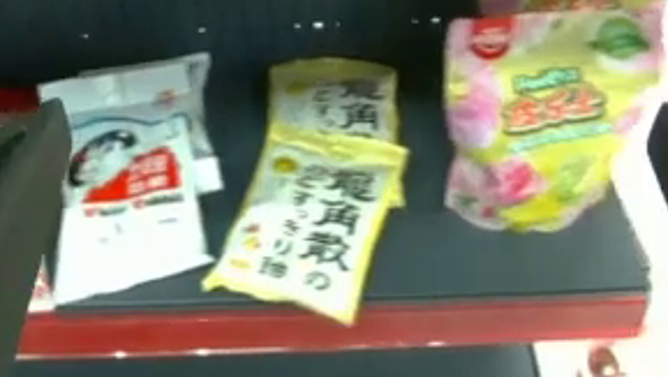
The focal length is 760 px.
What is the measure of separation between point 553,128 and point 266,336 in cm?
29.4

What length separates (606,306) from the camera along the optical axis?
671 mm

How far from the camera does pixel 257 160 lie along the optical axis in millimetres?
737

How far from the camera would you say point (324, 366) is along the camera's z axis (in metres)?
1.03

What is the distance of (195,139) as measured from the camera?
722mm

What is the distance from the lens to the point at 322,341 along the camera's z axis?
0.65 metres

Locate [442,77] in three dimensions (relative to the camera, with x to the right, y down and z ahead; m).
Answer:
(0.114, -0.118, 0.814)

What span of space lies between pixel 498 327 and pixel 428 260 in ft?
0.27

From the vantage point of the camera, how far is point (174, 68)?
72.8 centimetres

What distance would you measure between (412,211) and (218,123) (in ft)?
0.71

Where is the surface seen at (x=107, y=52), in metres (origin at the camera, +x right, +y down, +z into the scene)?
(-0.241, -0.144, 0.793)

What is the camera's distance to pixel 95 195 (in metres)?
0.67

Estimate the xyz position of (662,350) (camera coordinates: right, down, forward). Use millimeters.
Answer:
(490, 242, 1182)

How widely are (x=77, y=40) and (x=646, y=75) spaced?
54.4cm

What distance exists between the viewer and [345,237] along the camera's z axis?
66.4cm

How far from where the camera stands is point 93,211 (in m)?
0.67

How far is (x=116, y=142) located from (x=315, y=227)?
0.660 feet

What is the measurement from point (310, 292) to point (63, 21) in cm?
38.7
